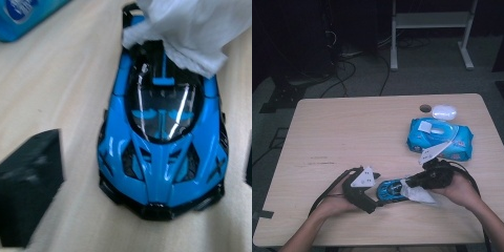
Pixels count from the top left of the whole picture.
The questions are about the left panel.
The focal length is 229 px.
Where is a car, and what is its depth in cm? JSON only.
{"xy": [163, 152], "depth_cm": 11.4}
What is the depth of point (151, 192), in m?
0.109
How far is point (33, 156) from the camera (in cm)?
7.2
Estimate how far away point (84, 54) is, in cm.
19.6
